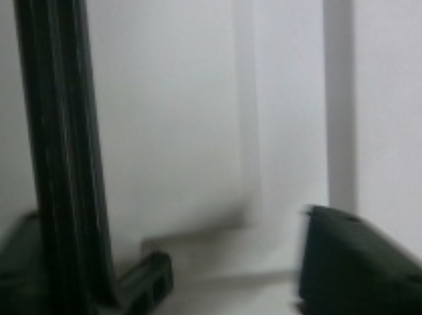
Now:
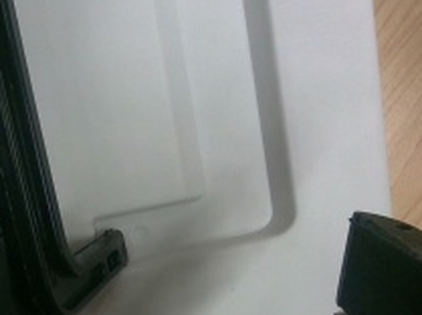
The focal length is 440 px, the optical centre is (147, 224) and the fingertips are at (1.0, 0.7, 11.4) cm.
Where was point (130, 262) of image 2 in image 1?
[175, 290]
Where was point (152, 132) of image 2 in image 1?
[214, 148]
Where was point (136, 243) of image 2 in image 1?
[183, 269]
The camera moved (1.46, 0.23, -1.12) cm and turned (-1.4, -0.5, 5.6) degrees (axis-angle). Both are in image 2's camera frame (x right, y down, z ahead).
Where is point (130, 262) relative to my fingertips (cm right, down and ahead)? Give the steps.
Match in image 1: (175, 290)
Lens distortion: small
With the camera's turn undone = (175, 290) rotated by (1.4, 0.5, -5.6) degrees = (185, 276)
Parallax in x = 185 − 130 = 55 px
Pixels from centre = 185 − 147 = 38 px
Depth = (focal length × move right − pixels from centre × move ahead) / parallax = (440 × 1.46 − 38 × (-1.12)) / 55 = (642.4 − (-42.56)) / 55 = 684.96 / 55 = 12.5 cm
Right of the camera = (x − centre x) × depth / focal length = (130 − 147) × 12.5 / 440 = -0.5 cm
Down from the camera = (y − centre y) × depth / focal length = (262 − 224) × 12.5 / 440 = 1.1 cm
Offset = (right, down, depth) − fingertips = (-0.5, 1.1, 12.5) − (1.0, 0.7, 11.4) = (-1.5, 0.4, 1.1) cm
Between the fingers? maybe
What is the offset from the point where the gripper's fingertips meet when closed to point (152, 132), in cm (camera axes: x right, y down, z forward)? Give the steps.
Match in image 1: (214, 148)
Lens distortion: small
With the camera's turn undone = (214, 148) rotated by (1.4, 0.5, -5.6) degrees = (210, 130)
Parallax in x = 210 − 152 = 58 px
Pixels from centre = 210 − 147 = 63 px
Depth = (focal length × move right − pixels from centre × move ahead) / parallax = (440 × 1.46 − 63 × (-1.12)) / 58 = (642.4 − (-70.56)) / 58 = 712.96 / 58 = 12.3 cm
Right of the camera = (x − centre x) × depth / focal length = (152 − 147) × 12.3 / 440 = 0.1 cm
Down from the camera = (y − centre y) × depth / focal length = (132 − 224) × 12.3 / 440 = -2.6 cm
Offset = (right, down, depth) − fingertips = (0.1, -2.6, 12.3) − (1.0, 0.7, 11.4) = (-0.9, -3.3, 0.9) cm
Between the fingers? no
